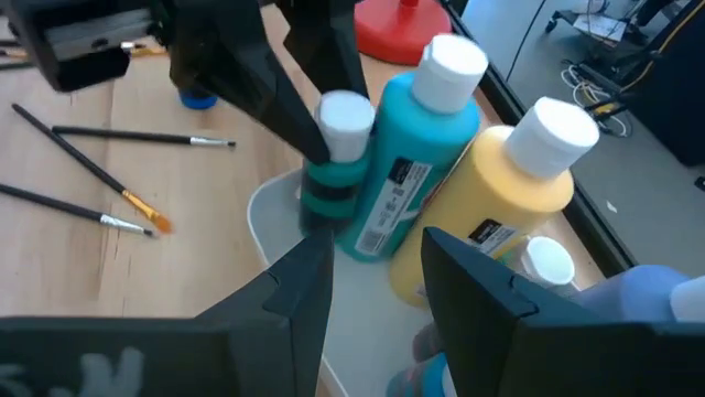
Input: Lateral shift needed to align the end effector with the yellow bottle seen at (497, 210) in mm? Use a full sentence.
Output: The side offset from the fingertips to the yellow bottle seen at (497, 210) works out to 53 mm right.
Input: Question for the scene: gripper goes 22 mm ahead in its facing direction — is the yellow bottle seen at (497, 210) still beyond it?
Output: yes
